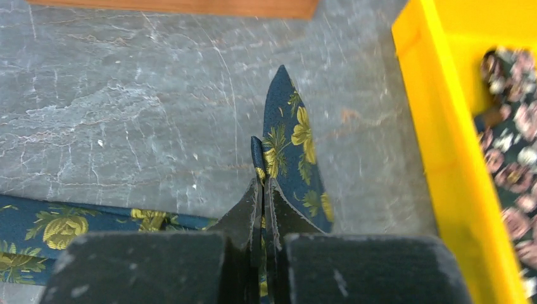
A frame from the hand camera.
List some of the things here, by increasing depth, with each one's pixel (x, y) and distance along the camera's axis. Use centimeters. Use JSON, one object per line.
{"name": "yellow plastic bin", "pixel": [441, 45], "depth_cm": 22.0}
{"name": "black floral cloth", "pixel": [509, 147], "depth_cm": 23.5}

